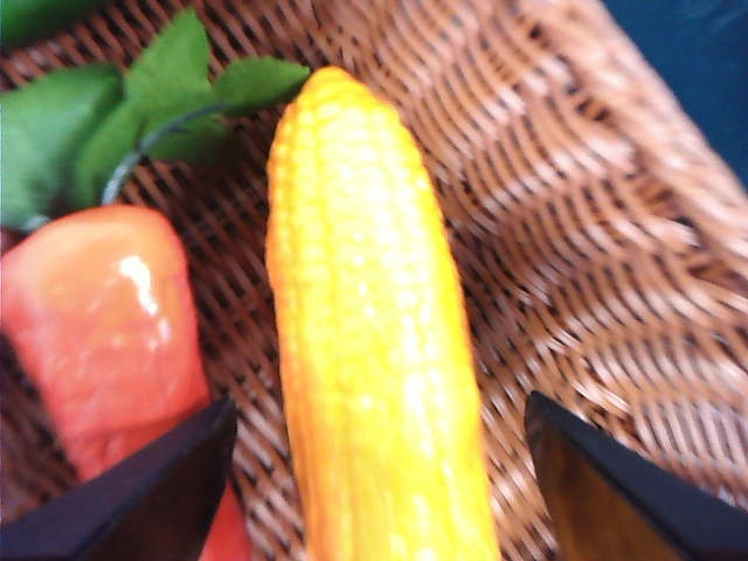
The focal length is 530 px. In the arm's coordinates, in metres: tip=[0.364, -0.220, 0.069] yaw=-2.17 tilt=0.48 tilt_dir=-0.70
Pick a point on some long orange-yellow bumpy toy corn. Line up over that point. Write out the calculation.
Long orange-yellow bumpy toy corn: at (380, 390)
Where the gripper would land: (387, 408)
Error right in the image ≈ -0.002 m
Error up in the image ≈ 0.005 m
Image right, in the arm's axes = (cos(yaw), sin(yaw)) = (cos(-2.17), sin(-2.17)) = (-0.564, -0.826)
Image up, in the arm's axes = (-sin(yaw), cos(yaw)) = (0.826, -0.564)
Move = error right * image right + error up * image up = -0.002 * (-0.564, -0.826) + 0.005 * (0.826, -0.564) = (0.005, -0.001) m
Goal = tip + move = (0.364, -0.220) + (0.005, -0.001) = (0.369, -0.221) m
Distance to move = sqrt(0.005^2 + (-0.001)^2) = 0.005 m
Already lined up (within 0.02 m)? 0.005 < 0.02, so yes
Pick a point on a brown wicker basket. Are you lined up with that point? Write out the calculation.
Brown wicker basket: at (596, 215)
Where the gripper would land: (387, 408)
Error right in the image ≈ 0.052 m
Error up in the image ≈ 0.046 m
Image right, in the arm's axes = (cos(yaw), sin(yaw)) = (cos(-2.17), sin(-2.17)) = (-0.564, -0.826)
Image up, in the arm's axes = (-sin(yaw), cos(yaw)) = (0.826, -0.564)
Move = error right * image right + error up * image up = 0.052 * (-0.564, -0.826) + 0.046 * (0.826, -0.564) = (0.009, -0.069) m
Goal = tip + move = (0.364, -0.220) + (0.009, -0.069) = (0.373, -0.289) m
Distance to move = sqrt(0.009^2 + (-0.069)^2) = 0.070 m
Lined up (within 0.02 m)? 0.070 >= 0.02, so no
